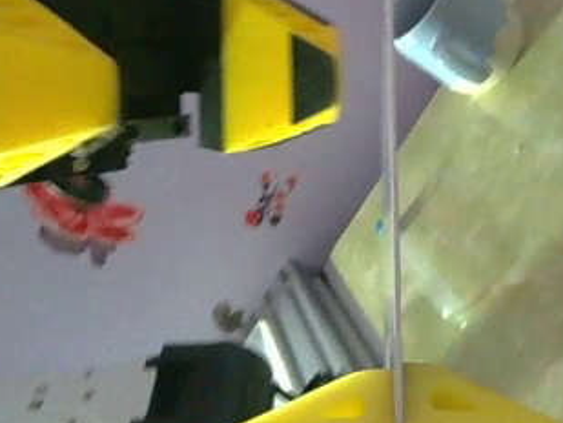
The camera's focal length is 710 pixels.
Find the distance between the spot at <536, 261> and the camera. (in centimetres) 43.9
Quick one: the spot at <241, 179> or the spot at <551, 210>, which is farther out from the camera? spot at <241, 179>
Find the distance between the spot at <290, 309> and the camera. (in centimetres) 73.0
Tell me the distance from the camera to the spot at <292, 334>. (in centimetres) 70.3
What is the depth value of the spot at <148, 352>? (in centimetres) 80.2
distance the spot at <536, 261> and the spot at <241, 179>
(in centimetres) 38.4
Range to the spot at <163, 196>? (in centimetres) 75.1
